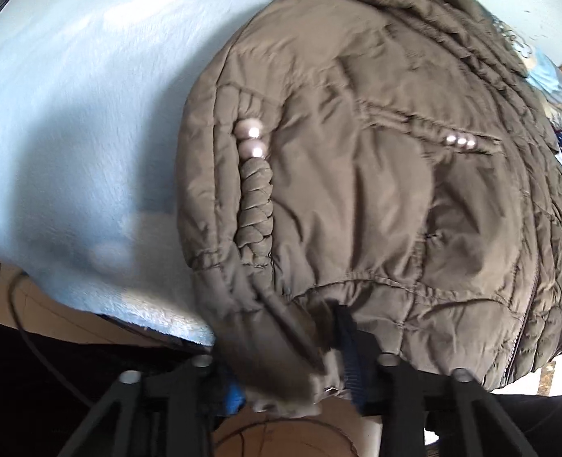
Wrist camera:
How far is the spot at (413, 160) from where the picture was taken? (in cm) Digits only.
=> 11.4
Estimate the camera's range to the spot at (206, 411). (in cm) Digits only.
=> 5.8
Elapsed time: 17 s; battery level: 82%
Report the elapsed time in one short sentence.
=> The elapsed time is 17 s.
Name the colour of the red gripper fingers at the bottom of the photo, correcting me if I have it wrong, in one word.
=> Black
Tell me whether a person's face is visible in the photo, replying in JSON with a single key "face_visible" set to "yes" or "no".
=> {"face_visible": "no"}
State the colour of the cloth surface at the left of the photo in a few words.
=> Light blue with white patches
How far is the brown quilted jacket near (380, 186) located from the spot at (206, 411)? (in cm) Digits only.
=> 11.3
nearer the camera? the brown quilted jacket near (380, 186) or the spot at (187, 62)
=> brown quilted jacket near (380, 186)
